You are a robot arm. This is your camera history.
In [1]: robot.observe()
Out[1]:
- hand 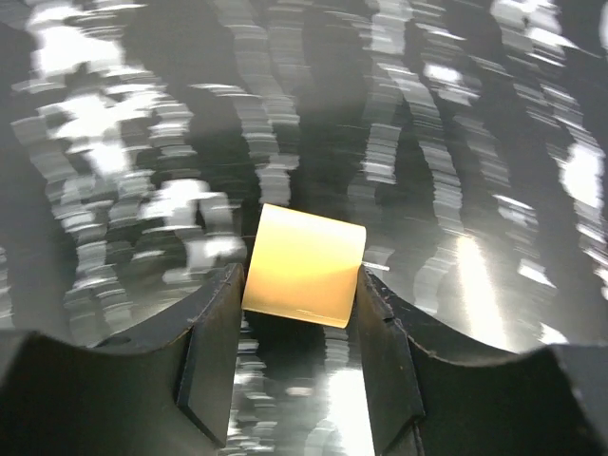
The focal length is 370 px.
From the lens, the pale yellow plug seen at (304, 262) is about 14.2cm away.
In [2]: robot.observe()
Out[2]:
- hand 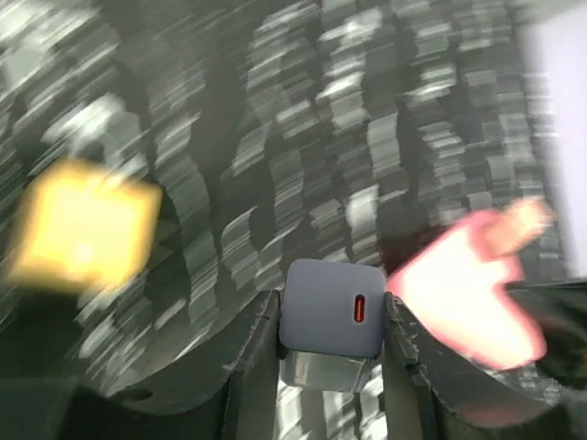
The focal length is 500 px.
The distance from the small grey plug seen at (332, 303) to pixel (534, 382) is 44.9cm.
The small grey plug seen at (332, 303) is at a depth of 13.7cm.
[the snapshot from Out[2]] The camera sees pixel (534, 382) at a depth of 48.9cm.
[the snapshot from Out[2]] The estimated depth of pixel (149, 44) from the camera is 29.5cm.
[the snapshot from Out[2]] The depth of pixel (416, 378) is 8.4cm.
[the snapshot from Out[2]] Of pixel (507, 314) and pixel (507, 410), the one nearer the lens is pixel (507, 410).
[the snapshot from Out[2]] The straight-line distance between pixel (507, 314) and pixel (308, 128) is 21.1cm.
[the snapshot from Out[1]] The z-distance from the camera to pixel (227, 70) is 17.1cm.
